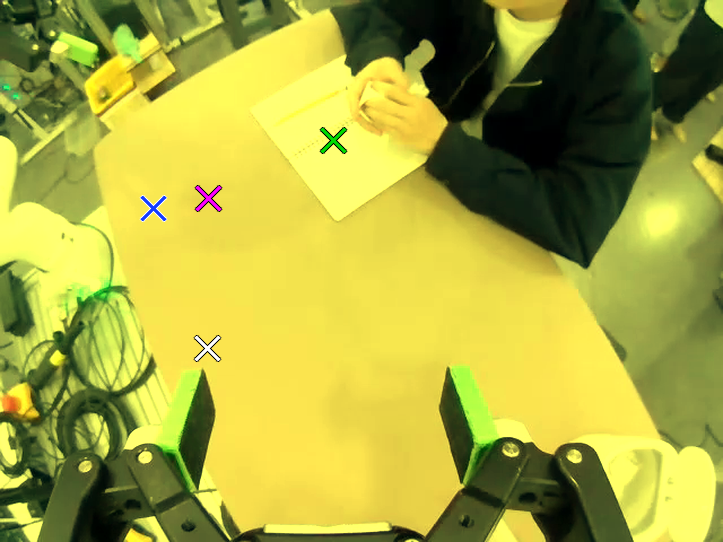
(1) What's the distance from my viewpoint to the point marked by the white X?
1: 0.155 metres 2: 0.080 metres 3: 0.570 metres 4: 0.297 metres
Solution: 3
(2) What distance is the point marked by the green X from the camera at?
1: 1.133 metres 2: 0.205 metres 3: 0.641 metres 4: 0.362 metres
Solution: 3
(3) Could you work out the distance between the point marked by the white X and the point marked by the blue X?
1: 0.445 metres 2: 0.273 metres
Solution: 2
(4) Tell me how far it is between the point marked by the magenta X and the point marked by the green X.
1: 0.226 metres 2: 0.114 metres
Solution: 1
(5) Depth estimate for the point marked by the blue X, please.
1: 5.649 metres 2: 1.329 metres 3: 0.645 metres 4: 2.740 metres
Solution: 3
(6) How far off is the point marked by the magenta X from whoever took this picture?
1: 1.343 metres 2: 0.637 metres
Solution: 2
